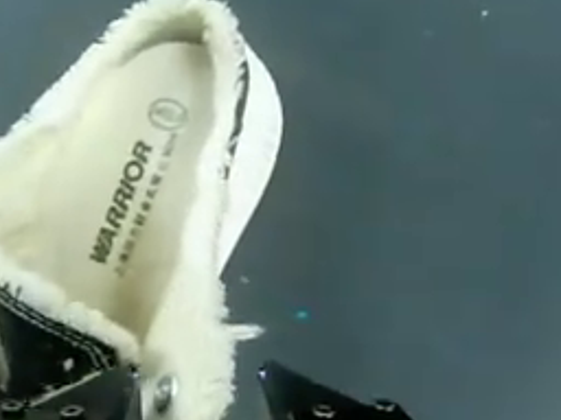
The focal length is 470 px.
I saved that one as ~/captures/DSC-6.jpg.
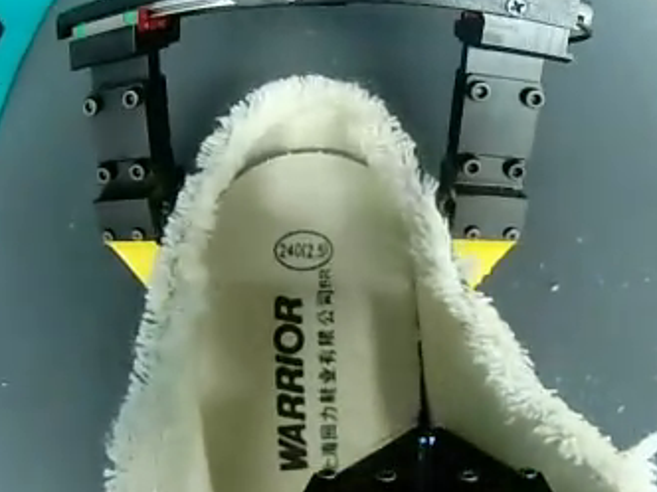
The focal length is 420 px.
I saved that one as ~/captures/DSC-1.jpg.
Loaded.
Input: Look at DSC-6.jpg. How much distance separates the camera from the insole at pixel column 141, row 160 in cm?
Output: 16.9
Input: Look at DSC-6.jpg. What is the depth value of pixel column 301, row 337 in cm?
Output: 18.2
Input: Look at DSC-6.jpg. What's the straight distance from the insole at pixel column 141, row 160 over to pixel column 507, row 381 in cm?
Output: 17.5
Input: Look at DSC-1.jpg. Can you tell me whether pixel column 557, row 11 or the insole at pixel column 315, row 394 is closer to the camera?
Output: pixel column 557, row 11
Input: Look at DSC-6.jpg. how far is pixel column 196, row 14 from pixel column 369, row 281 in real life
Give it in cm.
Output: 12.0
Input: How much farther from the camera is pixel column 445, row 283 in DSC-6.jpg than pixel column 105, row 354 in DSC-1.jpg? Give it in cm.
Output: 4.3
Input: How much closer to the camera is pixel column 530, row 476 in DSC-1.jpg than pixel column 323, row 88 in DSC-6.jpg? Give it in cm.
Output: 12.3
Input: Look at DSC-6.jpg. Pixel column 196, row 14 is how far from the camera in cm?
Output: 15.1
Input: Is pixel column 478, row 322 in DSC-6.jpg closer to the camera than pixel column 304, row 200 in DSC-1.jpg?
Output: No
